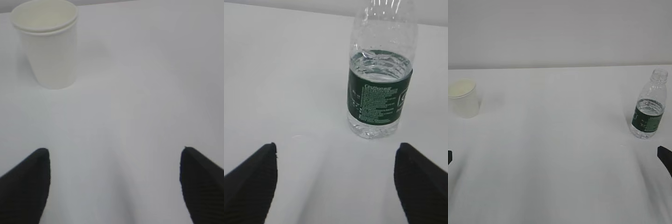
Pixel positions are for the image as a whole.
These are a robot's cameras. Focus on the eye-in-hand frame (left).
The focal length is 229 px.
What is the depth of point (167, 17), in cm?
43.2
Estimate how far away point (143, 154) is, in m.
0.22
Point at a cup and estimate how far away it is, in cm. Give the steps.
Position in the image: (48, 43)
Endpoints: (22, 44), (76, 44)
Size in pixels = 76 - 22 = 54 px
Physical size ≈ 5.9 cm
Depth = focal length × physical size / size in pixels = 229 × 5.9 / 54 = 25.0 cm
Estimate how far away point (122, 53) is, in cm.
34.6
